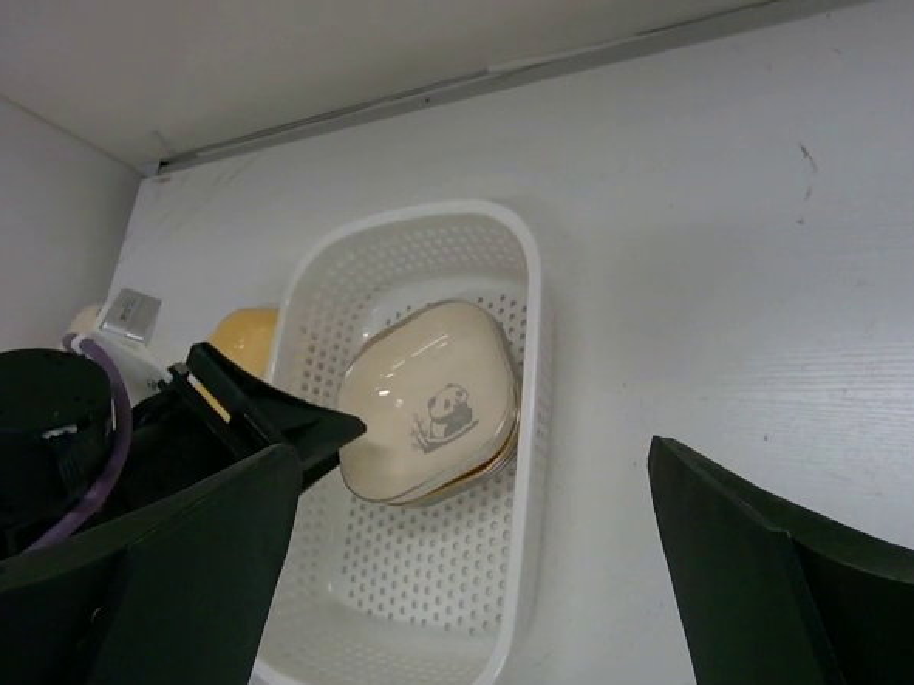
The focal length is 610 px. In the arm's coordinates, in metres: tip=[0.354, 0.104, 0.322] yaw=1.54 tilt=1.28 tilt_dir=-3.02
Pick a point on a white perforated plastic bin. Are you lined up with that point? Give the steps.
White perforated plastic bin: pixel (401, 606)
Spot straight below the gripper: (698, 549)
Error right in the picture ≈ -0.229 m
Error up in the picture ≈ -0.032 m
Picture right, in the arm's axes = (cos(yaw), sin(yaw)) = (cos(1.54), sin(1.54)) = (0.031, 1.000)
Picture up, in the arm's axes = (-sin(yaw), cos(yaw)) = (-1.000, 0.031)
Move = error right × picture right + error up × picture up = -0.229 × (0.031, 1.000) + (-0.032) × (-1.000, 0.031) = (0.025, -0.230) m
Goal = tip + move = (0.354, 0.104) + (0.025, -0.230) = (0.379, -0.126) m
Length of the move = √(0.025² + (-0.230)²) = 0.231 m
Lined up (within 0.02 m)? 0.231 ≥ 0.02, so no
